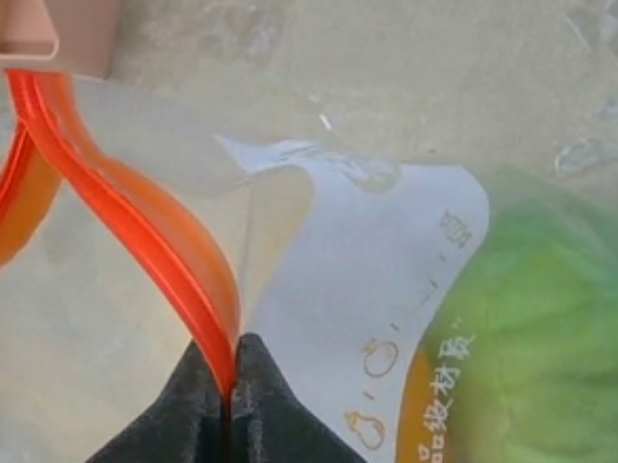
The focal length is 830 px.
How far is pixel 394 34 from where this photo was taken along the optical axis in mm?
387

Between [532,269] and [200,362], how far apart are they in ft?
0.499

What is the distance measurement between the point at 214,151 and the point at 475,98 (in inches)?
4.96

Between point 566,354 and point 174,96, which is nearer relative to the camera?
point 566,354

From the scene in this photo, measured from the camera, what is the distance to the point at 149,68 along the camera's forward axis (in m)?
0.439

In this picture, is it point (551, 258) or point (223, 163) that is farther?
point (223, 163)

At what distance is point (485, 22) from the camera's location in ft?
1.218

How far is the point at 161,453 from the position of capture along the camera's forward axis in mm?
89

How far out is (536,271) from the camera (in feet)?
0.826

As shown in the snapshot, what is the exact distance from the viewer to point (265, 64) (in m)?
0.411

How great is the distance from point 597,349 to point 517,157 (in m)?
0.130

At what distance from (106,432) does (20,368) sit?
0.068 m

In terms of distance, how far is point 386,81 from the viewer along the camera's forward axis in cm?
38.5

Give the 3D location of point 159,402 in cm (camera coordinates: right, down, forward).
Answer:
(-1.9, 2.2, 10.6)

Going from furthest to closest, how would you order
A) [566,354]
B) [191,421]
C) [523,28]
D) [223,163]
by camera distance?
[223,163]
[523,28]
[566,354]
[191,421]

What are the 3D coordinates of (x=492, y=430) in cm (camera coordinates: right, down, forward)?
(5.4, 6.0, 25.2)

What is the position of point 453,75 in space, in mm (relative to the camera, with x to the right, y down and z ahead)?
(62, -68, 373)

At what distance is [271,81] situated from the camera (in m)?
0.408

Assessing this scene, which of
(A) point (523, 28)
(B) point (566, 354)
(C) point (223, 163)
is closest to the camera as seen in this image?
(B) point (566, 354)

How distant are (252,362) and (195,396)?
0.019m

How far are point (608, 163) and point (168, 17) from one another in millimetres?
232

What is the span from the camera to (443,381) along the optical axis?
254 millimetres
